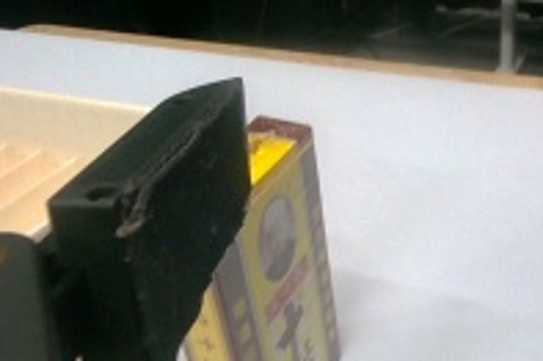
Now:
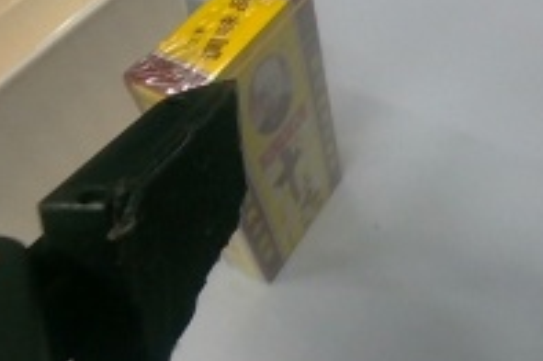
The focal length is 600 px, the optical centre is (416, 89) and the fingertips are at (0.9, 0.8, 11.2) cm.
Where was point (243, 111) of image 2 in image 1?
[254, 247]
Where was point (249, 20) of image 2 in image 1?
[260, 159]
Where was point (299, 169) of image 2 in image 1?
[300, 332]
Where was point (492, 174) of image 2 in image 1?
[494, 337]
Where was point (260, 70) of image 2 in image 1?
[269, 207]
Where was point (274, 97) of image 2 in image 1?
[280, 241]
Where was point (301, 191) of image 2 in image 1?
out of view
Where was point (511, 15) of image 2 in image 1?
[489, 189]
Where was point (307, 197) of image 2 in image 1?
out of view
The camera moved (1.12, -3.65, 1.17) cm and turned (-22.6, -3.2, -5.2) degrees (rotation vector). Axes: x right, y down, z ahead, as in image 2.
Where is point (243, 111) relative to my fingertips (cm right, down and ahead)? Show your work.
Match in image 1: (254, 247)
Lens distortion: small
Corrected for the turn = (254, 247) rotated by (22.6, 3.2, 5.2) degrees = (290, -7)
Disparity in y = -7 - 111 = -118 px
Pixels from centre = -7 - 89 = -96 px
Depth = (focal length * move down - pixels from centre * move ahead) / disparity = (600 * (-3.65) - (-96) * 1.17) / (-118) = (-2190 - (-112.32)) / (-118) = -2077.68 / (-118) = 17.6 cm
Right of the camera = (x - centre x) * depth / focal length = (243 - 416) * 17.6 / 600 = -5.1 cm
Down from the camera = (y - centre y) * depth / focal length = (111 - 89) * 17.6 / 600 = 0.6 cm
Offset = (right, down, depth) - fingertips = (-5.1, 0.6, 17.6) - (0.9, 0.8, 11.2) = (-6.0, -0.2, 6.4) cm
Between the fingers? no
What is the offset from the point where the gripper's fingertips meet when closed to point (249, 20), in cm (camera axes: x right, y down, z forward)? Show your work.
Match in image 1: (260, 159)
Lens distortion: small
Corrected for the turn = (260, 159) rotated by (22.6, 3.2, 5.2) degrees = (296, -95)
Disparity in y = -95 - 20 = -115 px
Pixels from centre = -95 - 89 = -184 px
Depth = (focal length * move down - pixels from centre * move ahead) / disparity = (600 * (-3.65) - (-184) * 1.17) / (-115) = (-2190 - (-215.28)) / (-115) = -1974.72 / (-115) = 17.2 cm
Right of the camera = (x - centre x) * depth / focal length = (249 - 416) * 17.2 / 600 = -4.8 cm
Down from the camera = (y - centre y) * depth / focal length = (20 - 89) * 17.2 / 600 = -2.0 cm
Offset = (right, down, depth) - fingertips = (-4.8, -2.0, 17.2) - (0.9, 0.8, 11.2) = (-5.7, -2.8, 6.0) cm
Between the fingers? no
